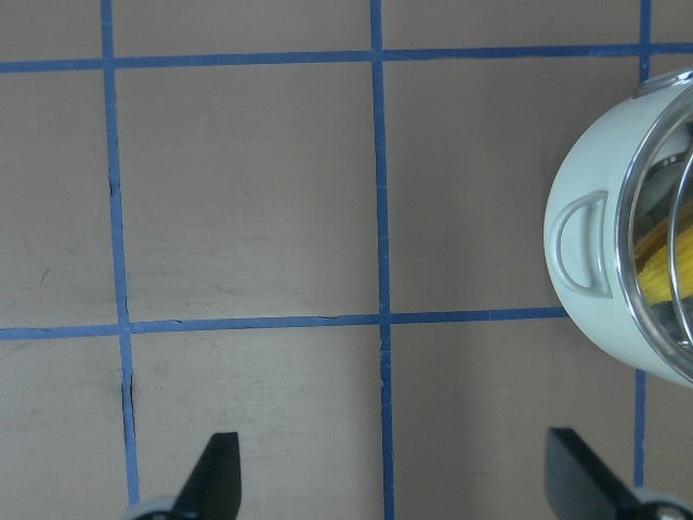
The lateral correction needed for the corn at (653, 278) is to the right.
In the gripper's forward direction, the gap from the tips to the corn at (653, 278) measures 9.1 in.
